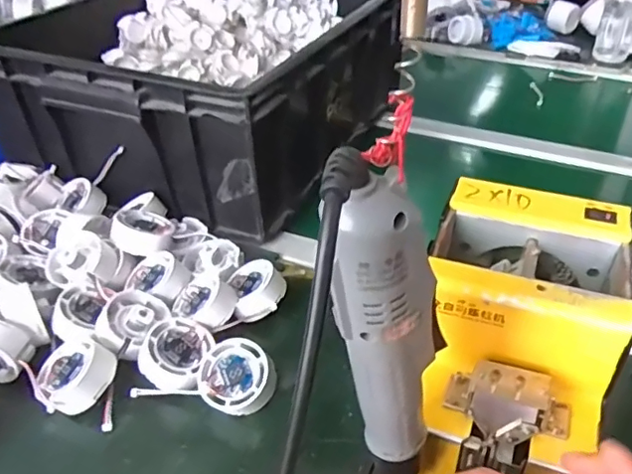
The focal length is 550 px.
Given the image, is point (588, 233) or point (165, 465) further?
point (165, 465)

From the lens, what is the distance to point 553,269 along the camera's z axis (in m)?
0.392

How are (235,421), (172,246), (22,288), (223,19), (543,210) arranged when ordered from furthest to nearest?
(223,19), (172,246), (22,288), (235,421), (543,210)

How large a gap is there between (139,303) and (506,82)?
92.8cm

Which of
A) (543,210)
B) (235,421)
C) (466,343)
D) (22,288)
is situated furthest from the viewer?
(22,288)

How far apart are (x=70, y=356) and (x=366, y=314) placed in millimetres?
320

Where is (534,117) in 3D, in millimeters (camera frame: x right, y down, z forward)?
(466, -253, 1157)

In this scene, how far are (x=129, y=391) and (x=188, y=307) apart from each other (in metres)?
0.085

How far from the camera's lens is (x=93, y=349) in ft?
1.426

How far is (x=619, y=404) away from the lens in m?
0.403

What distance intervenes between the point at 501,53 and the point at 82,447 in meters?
0.984

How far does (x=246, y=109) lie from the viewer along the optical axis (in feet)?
1.644

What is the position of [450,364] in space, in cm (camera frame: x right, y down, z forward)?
(8.5, 8.0, 33.6)

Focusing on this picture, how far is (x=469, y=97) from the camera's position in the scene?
118.1 centimetres

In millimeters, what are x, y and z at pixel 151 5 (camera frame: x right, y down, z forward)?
(-220, -313, 807)

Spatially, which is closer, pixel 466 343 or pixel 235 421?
pixel 466 343

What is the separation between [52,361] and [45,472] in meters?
0.085

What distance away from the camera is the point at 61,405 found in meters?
0.421

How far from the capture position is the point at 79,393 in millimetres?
422

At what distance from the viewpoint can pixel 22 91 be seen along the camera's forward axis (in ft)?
2.000

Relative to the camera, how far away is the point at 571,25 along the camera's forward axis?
1125 millimetres

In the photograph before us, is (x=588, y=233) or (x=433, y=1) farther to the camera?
(x=433, y=1)

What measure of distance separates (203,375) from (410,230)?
0.918 ft
